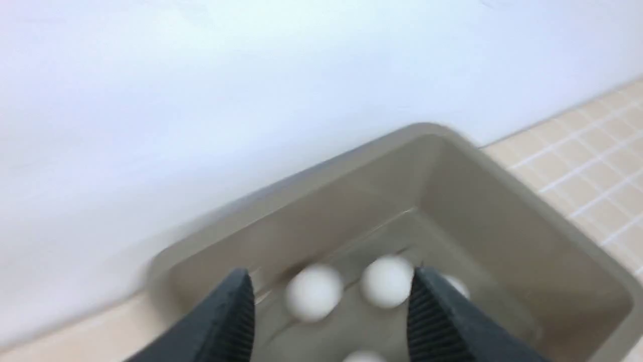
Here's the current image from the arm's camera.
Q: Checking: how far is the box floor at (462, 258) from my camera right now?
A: The box floor at (462, 258) lies at roughly 42.4 cm from the camera.
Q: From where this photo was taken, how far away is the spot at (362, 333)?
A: Seen from the camera, the spot at (362, 333) lies at a depth of 37.0 cm.
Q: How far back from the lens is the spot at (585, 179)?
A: Relative to the camera, the spot at (585, 179) sits at a depth of 53.0 cm.
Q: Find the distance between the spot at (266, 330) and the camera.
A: Along the camera's viewing axis, the spot at (266, 330) is 36.0 cm out.
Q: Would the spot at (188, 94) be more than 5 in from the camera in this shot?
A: yes
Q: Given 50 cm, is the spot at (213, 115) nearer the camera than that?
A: yes
